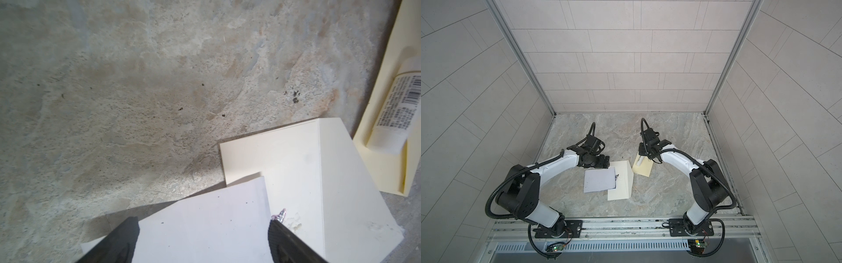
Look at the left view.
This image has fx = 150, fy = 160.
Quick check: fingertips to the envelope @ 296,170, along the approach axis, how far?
Approx. 0.063m.
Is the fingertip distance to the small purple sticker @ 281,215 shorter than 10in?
yes
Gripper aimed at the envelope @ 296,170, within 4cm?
no
